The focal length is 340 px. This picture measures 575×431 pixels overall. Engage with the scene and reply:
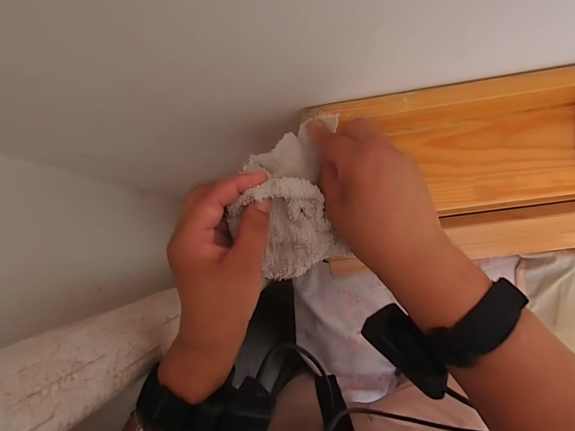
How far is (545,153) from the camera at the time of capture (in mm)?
316

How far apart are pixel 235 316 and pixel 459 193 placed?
0.785ft

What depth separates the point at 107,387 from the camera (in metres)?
0.227

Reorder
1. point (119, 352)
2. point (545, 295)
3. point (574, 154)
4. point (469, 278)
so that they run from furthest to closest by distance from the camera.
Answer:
point (545, 295) → point (574, 154) → point (119, 352) → point (469, 278)

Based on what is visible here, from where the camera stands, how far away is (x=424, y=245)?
0.220 meters

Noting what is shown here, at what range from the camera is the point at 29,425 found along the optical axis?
171 mm

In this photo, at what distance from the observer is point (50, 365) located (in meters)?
0.200

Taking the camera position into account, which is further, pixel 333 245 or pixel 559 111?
pixel 559 111

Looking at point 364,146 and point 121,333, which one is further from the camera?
point 121,333

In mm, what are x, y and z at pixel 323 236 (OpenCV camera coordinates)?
(28, 16, 270)

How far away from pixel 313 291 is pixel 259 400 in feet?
1.624

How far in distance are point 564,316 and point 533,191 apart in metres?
0.460

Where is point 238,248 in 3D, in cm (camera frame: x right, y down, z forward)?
(-3.5, 2.3, 24.6)

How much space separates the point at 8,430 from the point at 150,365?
11.8 centimetres

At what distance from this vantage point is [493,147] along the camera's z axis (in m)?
0.321

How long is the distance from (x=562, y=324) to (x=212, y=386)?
0.676 meters

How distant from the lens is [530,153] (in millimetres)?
317

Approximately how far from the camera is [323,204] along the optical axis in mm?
264

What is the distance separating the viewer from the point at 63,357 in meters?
0.210

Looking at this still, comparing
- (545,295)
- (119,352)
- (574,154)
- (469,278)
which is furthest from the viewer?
(545,295)

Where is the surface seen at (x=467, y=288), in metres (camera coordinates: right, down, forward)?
(0.112, 0.045, 0.212)

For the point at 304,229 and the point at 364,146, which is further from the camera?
the point at 304,229

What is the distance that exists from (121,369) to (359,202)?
19.8 cm
